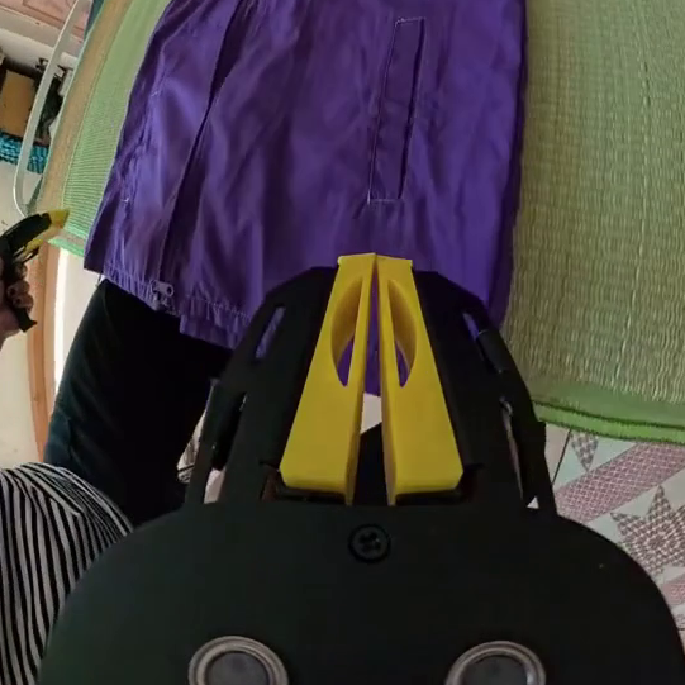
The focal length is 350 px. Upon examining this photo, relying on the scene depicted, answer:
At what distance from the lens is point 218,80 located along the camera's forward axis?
316mm

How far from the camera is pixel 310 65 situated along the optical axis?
0.833 feet

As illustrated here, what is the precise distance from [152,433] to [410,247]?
42.8cm

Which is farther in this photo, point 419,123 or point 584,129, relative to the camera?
point 419,123

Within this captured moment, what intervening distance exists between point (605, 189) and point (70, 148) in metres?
1.060

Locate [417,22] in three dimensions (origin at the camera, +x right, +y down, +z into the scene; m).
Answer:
(0.058, -0.255, 0.204)

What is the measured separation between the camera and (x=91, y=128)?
579mm

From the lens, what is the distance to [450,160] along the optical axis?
211 mm

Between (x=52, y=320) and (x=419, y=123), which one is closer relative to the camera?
(x=419, y=123)

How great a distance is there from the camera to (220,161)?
304 mm

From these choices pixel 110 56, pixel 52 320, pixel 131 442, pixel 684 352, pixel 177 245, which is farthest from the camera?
pixel 52 320

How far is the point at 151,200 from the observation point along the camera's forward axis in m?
0.390

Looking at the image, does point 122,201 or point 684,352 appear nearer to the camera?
point 684,352

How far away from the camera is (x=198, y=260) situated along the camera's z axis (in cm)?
32.6

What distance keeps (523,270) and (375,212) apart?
0.112 m

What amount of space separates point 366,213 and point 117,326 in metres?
0.399

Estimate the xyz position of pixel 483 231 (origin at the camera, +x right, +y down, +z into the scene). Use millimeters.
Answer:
(89, -68, 204)

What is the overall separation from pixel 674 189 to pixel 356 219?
22.4 centimetres

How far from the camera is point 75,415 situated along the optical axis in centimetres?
40.3

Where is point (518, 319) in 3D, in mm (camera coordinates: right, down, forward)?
(113, -11, 212)

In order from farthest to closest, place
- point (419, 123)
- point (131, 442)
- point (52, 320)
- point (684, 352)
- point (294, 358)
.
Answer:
point (52, 320)
point (131, 442)
point (419, 123)
point (684, 352)
point (294, 358)

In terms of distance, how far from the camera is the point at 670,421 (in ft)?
0.537
